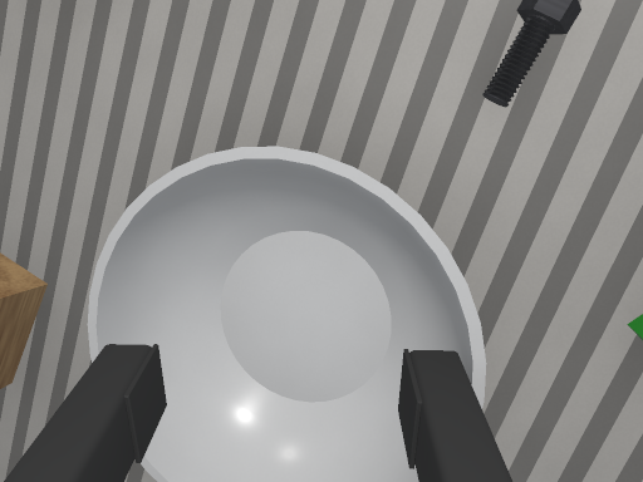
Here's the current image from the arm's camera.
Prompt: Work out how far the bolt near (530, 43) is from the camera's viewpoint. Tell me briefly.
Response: Around 0.122m.

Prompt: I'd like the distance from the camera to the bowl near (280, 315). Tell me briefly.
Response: Depth: 0.158m.

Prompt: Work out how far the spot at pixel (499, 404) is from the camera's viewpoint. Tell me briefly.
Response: Looks like 0.149m.

